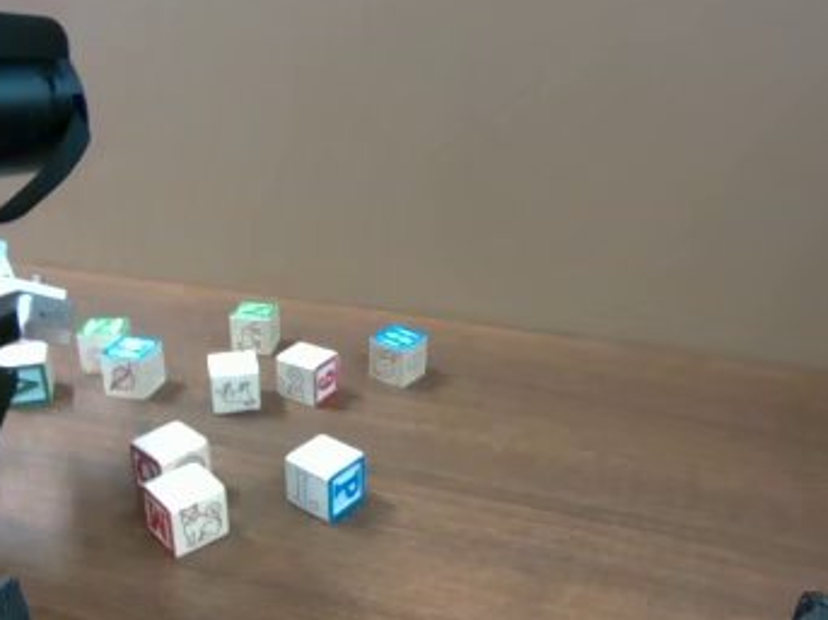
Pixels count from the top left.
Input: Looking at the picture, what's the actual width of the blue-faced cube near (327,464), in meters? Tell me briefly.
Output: Approximately 0.045 m.
